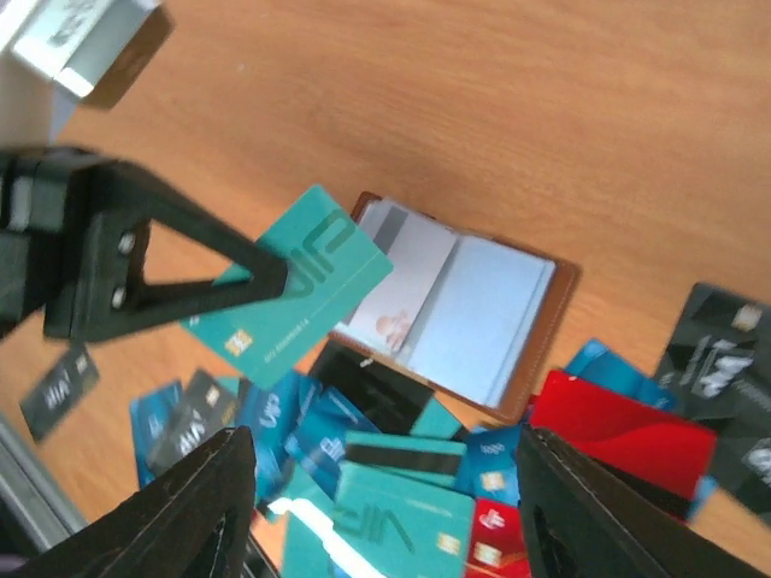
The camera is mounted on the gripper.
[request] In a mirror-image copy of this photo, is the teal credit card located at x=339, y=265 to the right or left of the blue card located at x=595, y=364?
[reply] right
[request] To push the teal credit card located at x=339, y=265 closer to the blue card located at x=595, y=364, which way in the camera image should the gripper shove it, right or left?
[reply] right
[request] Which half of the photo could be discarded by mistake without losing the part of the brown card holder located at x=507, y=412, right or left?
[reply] left
